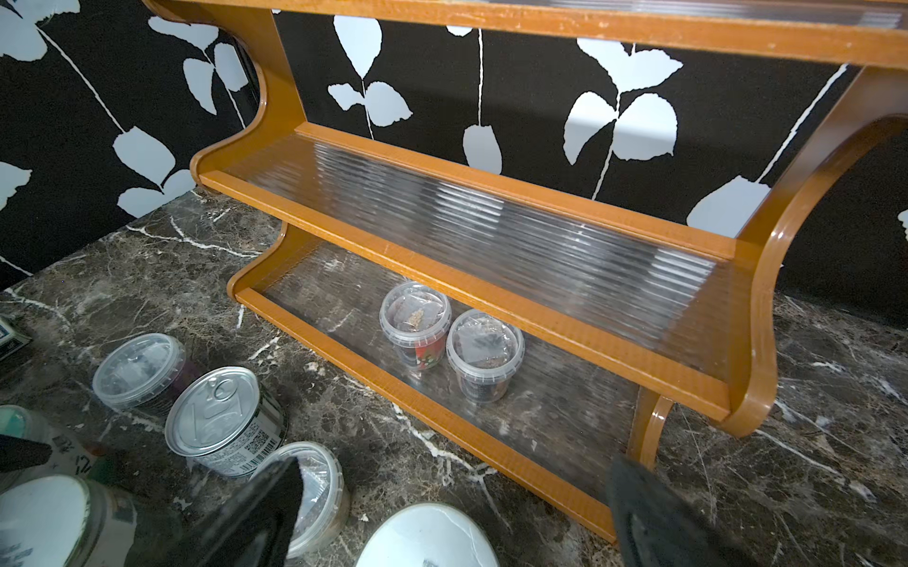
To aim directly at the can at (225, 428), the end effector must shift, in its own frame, down.
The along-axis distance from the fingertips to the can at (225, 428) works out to 5 in.
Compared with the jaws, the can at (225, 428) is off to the left.
